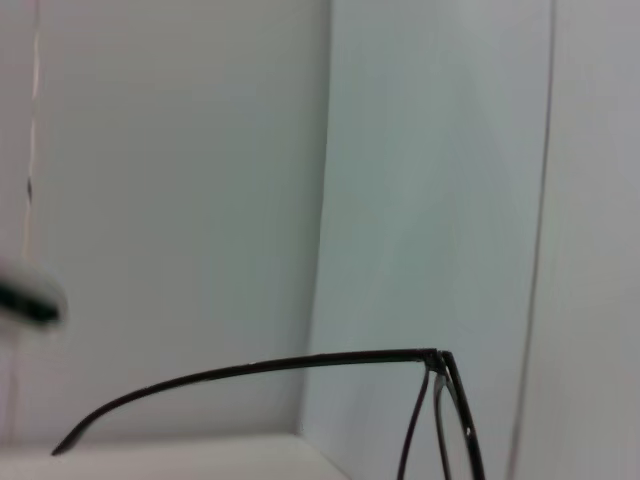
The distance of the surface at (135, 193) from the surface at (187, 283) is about 5.2 inches.
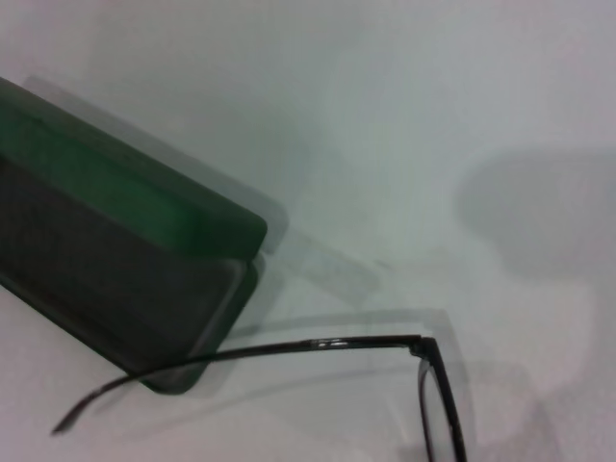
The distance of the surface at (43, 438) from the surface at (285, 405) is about 4.3 inches.
